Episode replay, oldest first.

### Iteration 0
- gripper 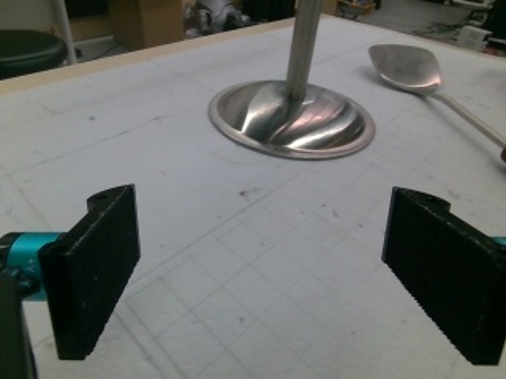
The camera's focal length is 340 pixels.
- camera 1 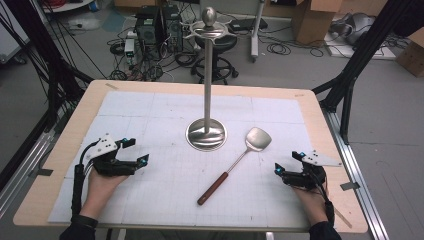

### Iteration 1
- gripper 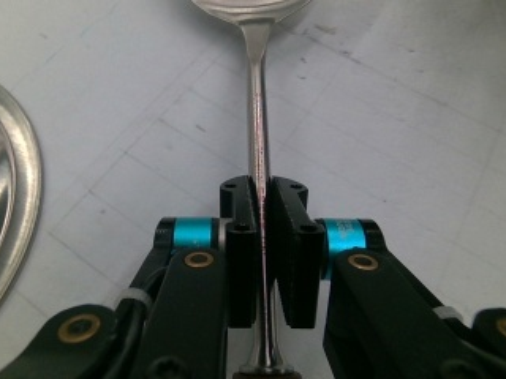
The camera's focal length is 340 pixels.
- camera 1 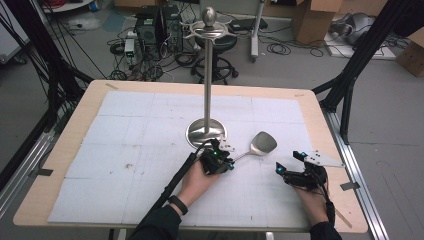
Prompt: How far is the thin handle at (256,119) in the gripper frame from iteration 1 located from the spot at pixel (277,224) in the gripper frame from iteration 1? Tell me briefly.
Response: About 5.3 cm apart.

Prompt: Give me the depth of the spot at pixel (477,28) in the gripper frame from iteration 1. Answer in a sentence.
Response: I'd estimate 18.3 cm.

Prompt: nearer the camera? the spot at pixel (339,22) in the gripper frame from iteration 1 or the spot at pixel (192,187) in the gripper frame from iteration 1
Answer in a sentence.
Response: The spot at pixel (192,187) in the gripper frame from iteration 1 is the nearer one.

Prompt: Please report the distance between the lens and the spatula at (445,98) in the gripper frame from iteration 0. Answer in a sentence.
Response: The camera is 35.4 cm from the spatula at (445,98) in the gripper frame from iteration 0.

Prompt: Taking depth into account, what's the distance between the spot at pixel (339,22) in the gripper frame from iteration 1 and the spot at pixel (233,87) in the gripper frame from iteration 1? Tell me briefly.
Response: approx 7.0 cm

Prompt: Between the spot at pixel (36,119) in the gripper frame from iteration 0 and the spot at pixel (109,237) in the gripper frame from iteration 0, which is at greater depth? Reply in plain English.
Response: The spot at pixel (36,119) in the gripper frame from iteration 0.

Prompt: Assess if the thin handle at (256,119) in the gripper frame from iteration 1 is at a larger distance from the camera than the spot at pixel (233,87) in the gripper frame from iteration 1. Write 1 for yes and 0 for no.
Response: 0

